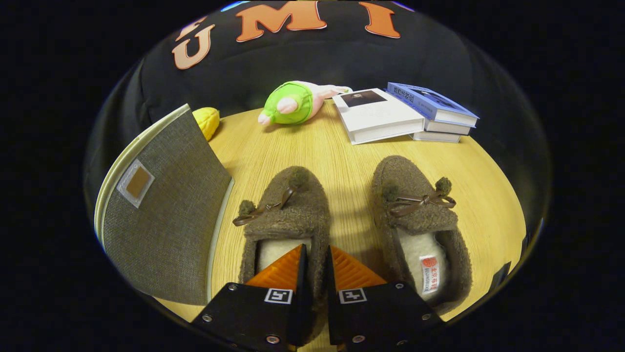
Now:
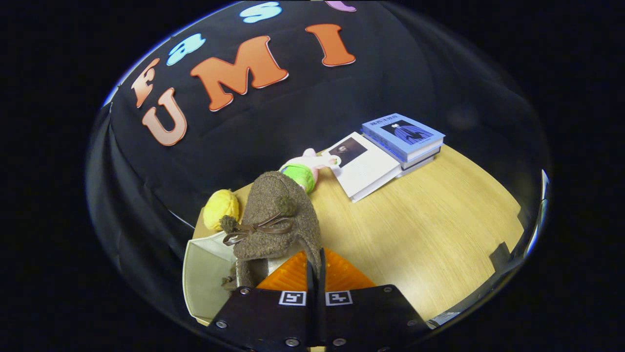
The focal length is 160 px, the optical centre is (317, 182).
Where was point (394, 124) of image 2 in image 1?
[424, 92]
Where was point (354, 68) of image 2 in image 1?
[396, 42]
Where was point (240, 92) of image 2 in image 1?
[272, 30]
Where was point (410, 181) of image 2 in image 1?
[430, 148]
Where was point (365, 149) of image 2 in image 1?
[384, 100]
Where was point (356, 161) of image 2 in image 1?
[370, 105]
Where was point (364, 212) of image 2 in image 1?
[362, 159]
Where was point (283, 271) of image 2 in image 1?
on the gripper
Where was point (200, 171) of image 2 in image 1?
[199, 97]
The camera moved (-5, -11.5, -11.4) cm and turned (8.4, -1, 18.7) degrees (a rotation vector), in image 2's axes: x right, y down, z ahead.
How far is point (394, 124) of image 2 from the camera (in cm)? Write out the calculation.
Same point in image 1: (424, 92)
Lens distortion: too large to triangulate
Depth by eye ≈ 46.6 cm
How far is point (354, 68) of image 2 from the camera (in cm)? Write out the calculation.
Same point in image 1: (396, 42)
Lens distortion: too large to triangulate
Depth by eye ≈ 50.7 cm
